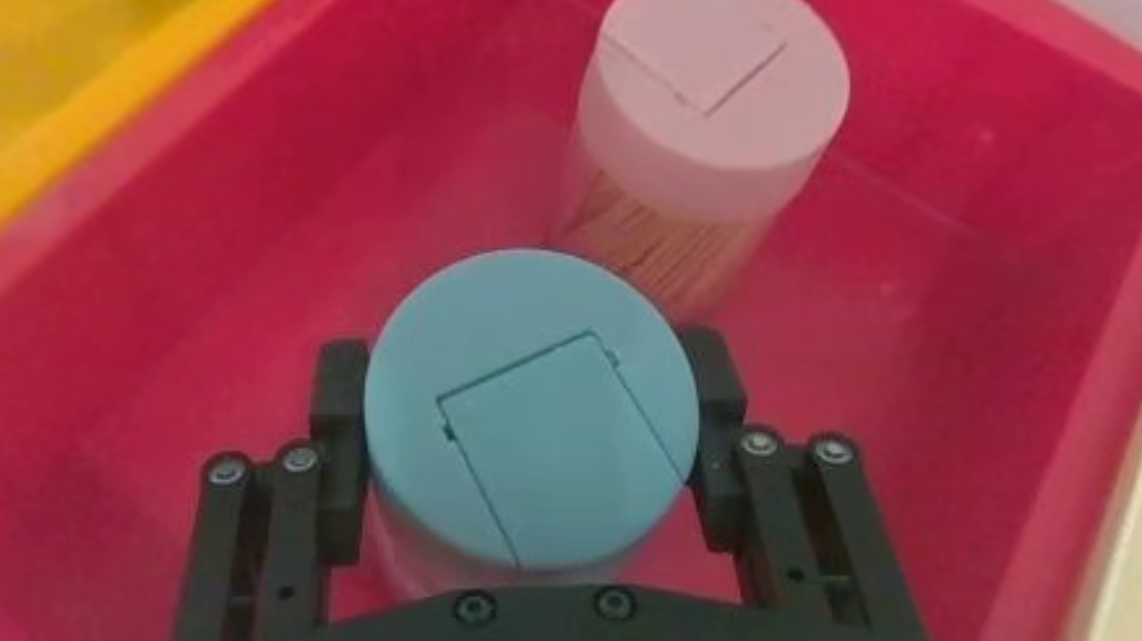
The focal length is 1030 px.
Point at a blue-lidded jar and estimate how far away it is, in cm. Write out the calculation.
Location: (530, 428)
Edge pixels: (363, 410), (697, 410)
Apparent span = 697 - 363 = 334 px
Actual span ≈ 4.9 cm
Depth = focal length × actual span / apparent span = 1030 × 4.9 / 334 = 15.1 cm
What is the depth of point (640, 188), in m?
0.197
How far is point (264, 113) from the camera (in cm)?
21.5
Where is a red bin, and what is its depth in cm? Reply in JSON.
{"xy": [999, 233], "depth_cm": 26.1}
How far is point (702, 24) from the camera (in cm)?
19.9
